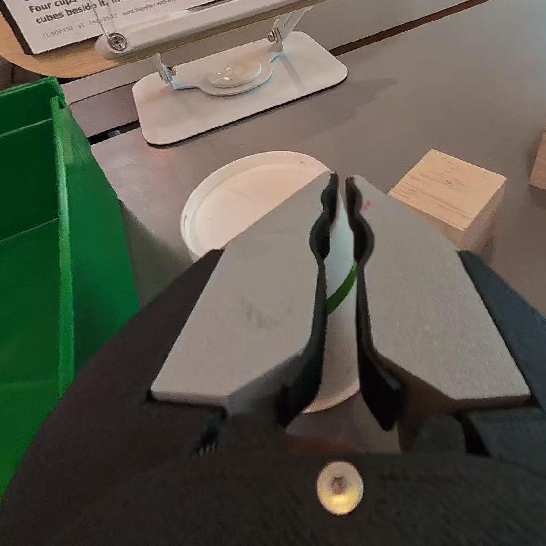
### What's the range from the camera to the surface at [455, 204] (meters)? Number only.
0.200

### Tell me the distance from the camera to the surface at [450, 64]. [meters] Number only.
0.368

### What's the depth of the surface at [76, 507] in this frame (meters)? Number only.
0.062

### So how far away from us is the surface at [34, 189] in this picture (meters)? Number only.
0.336

### Guess how far the surface at [263, 2] is from the lens. [meters] Number only.
0.280

